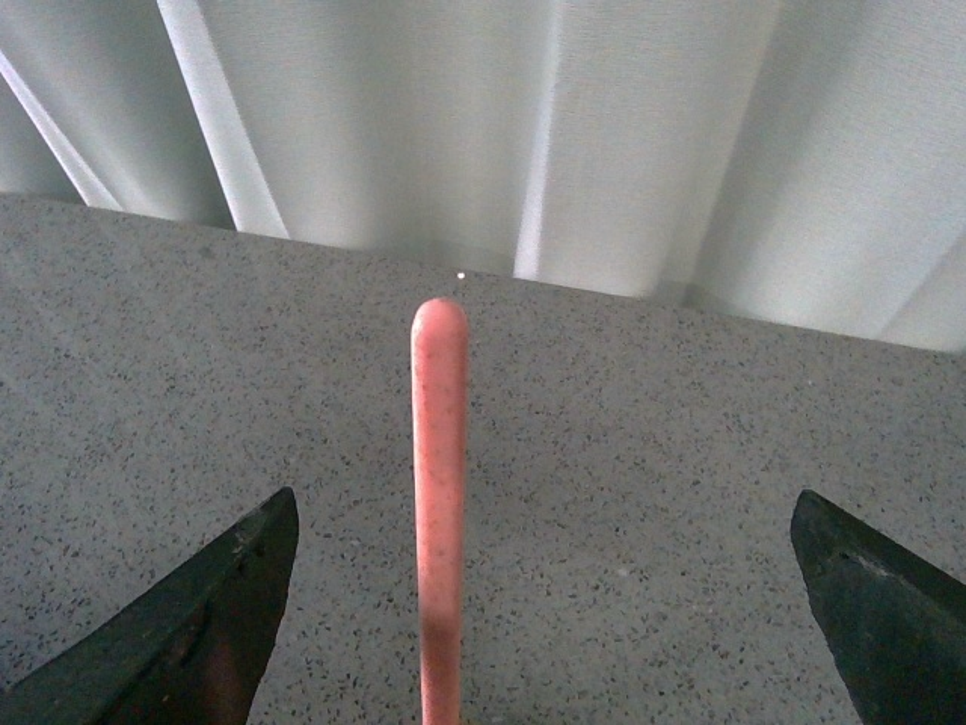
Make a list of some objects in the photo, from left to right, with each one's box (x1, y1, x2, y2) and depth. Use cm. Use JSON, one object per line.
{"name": "white curtain", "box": [0, 0, 966, 350], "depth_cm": 30.1}
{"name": "pink rod", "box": [412, 299, 468, 725], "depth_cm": 7.4}

